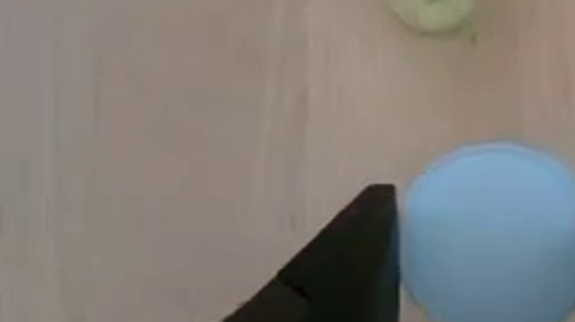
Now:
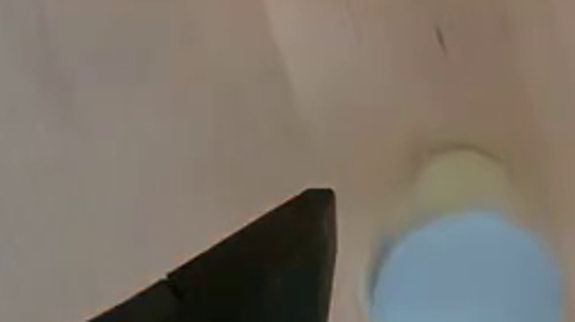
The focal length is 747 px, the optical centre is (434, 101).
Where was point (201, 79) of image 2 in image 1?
out of view
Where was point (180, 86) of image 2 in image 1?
out of view
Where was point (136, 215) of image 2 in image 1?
out of view
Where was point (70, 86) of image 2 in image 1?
out of view
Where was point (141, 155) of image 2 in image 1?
out of view
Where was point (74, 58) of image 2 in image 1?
out of view
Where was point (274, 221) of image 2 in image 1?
on the gripper
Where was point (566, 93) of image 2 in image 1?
out of view
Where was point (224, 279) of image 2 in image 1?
on the gripper
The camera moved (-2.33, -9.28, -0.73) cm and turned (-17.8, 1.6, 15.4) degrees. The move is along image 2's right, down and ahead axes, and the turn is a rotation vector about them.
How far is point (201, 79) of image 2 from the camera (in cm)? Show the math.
Match in image 1: out of view, so can't triangulate
Depth by eye ≈ 16.0 cm
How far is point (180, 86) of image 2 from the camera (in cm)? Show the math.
Match in image 1: out of view, so can't triangulate
Depth by eye ≈ 16.1 cm
